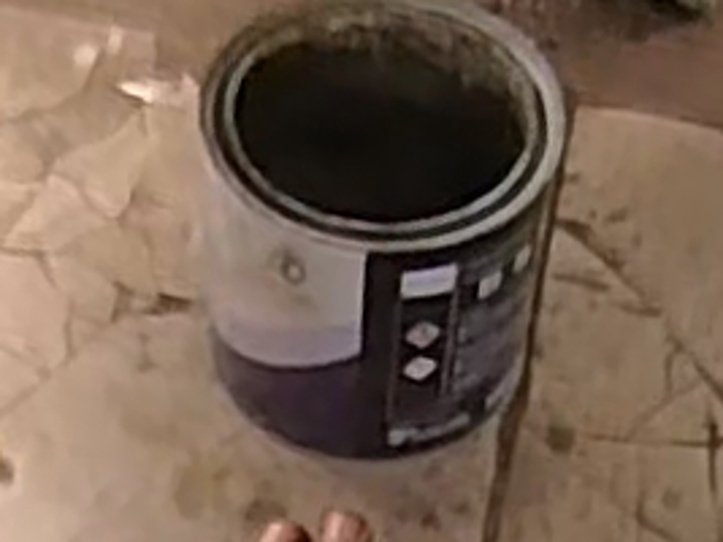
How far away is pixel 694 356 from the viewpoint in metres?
0.840

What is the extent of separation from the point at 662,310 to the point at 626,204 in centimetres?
6.3

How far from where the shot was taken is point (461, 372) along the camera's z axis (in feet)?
2.507

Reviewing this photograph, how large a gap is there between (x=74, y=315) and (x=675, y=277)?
0.283 m

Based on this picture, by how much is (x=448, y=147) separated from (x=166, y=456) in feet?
0.626

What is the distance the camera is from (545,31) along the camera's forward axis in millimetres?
965

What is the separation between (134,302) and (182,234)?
0.044 m

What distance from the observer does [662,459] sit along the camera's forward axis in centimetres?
80.7

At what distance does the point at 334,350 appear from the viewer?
73.1 centimetres

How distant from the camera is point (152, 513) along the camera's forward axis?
2.598 ft

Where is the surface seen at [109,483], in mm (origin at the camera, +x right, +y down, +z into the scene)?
(-111, 94, 798)

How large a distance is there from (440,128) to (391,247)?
151 millimetres

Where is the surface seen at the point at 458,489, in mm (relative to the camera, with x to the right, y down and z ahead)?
(43, 96, 795)

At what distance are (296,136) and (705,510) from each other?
0.818 feet

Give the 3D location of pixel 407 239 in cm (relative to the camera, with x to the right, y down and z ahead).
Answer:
(1.8, -1.2, 70.1)

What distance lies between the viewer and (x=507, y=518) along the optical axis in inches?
31.00

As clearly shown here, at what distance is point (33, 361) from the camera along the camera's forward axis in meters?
0.828

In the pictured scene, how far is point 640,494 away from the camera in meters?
0.796
